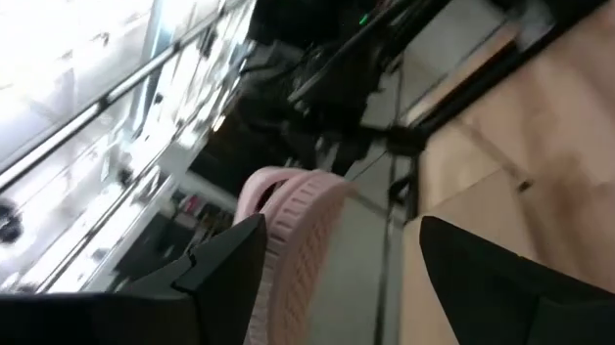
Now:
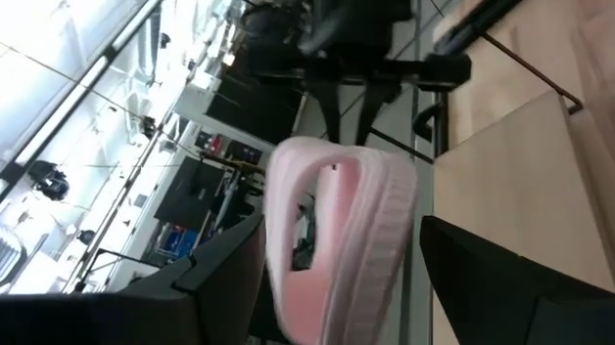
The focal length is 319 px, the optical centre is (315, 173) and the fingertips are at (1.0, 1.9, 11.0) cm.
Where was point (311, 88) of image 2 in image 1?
[294, 151]
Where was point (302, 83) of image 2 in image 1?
[286, 137]
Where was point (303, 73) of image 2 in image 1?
[288, 126]
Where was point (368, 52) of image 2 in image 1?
[346, 112]
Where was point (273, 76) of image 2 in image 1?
[263, 125]
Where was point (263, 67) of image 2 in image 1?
[255, 116]
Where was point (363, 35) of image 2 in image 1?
[343, 98]
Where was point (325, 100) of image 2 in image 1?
[305, 156]
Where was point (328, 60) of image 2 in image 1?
[311, 115]
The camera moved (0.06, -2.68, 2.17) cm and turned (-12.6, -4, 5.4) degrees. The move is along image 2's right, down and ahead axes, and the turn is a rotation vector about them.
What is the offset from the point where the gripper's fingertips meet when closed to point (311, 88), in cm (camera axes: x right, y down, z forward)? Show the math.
In image 1: (294, 151)
Lens distortion: small
Without the rotation = (294, 151) rotated by (12.6, 4, -5.4) degrees = (311, 80)
Disparity in y = 80 - 88 = -8 px, too small to triangulate
Depth ≈ 26.0 cm
Right of the camera = (x - centre x) * depth / focal length = (311 - 315) * 26.0 / 319 = -0.3 cm
Down from the camera = (y - centre y) * depth / focal length = (88 - 173) * 26.0 / 319 = -6.9 cm
From the fingertips = (right, down, depth) - fingertips = (-0.3, -6.9, 26.0) - (1.0, 1.9, 11.0) = (-1.3, -8.8, 15.0) cm
Would the fingertips close on that exact spot? no
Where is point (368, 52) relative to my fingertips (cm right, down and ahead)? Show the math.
In image 1: (346, 112)
Lens distortion: small
Without the rotation = (346, 112) rotated by (12.6, 4, -5.4) degrees = (362, 30)
Disparity in y = 30 - 52 = -22 px
Pixels from centre = 30 - 173 = -143 px
Depth = (focal length * move down - pixels from centre * move ahead) / disparity = (319 * (-2.68) - (-143) * 2.17) / (-22) = (-854.92 - (-310.31)) / (-22) = -544.61 / (-22) = 24.8 cm
Right of the camera = (x - centre x) * depth / focal length = (368 - 315) * 24.8 / 319 = 4.1 cm
Down from the camera = (y - centre y) * depth / focal length = (52 - 173) * 24.8 / 319 = -9.4 cm
From the fingertips = (right, down, depth) - fingertips = (4.1, -9.4, 24.8) - (1.0, 1.9, 11.0) = (3.1, -11.3, 13.8) cm
Would the fingertips close on that exact spot? no
